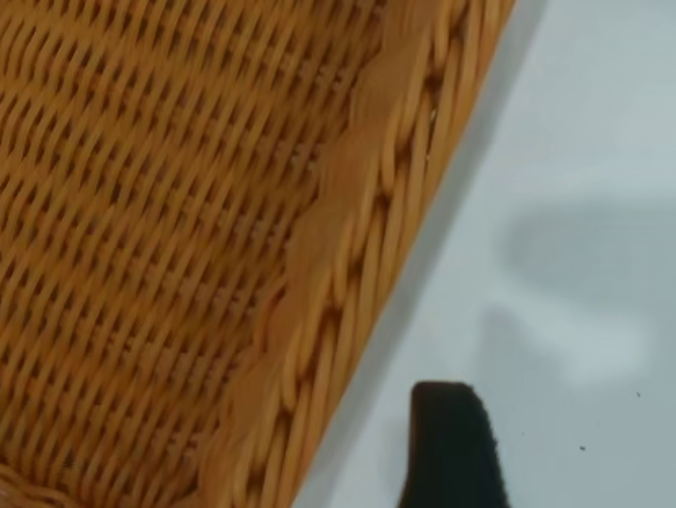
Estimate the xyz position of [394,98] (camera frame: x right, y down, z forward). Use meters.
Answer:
(0.012, -0.033, 0.214)

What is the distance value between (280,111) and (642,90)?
0.10 meters

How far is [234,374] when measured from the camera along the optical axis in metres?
0.29

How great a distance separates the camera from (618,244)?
27.7cm

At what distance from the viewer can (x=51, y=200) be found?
300mm

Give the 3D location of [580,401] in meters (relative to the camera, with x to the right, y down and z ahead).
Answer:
(0.066, 0.040, 0.279)

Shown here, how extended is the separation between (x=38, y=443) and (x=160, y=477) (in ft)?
0.13

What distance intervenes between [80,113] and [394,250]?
0.431 feet

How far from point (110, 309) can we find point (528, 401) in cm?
12.4

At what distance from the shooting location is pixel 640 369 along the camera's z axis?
0.906 feet

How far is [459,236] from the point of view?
28.5 cm

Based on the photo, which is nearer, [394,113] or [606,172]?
[394,113]

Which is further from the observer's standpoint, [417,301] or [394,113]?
[417,301]

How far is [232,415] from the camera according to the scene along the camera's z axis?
0.892 ft

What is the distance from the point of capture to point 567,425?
0.919ft

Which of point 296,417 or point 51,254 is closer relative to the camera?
point 296,417

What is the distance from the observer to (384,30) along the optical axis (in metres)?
0.28

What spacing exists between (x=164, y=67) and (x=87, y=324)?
8.0cm

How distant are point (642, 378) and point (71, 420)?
0.541 feet

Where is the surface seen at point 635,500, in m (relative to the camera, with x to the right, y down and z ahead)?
(0.080, 0.067, 0.277)

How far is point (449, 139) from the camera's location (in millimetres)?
204
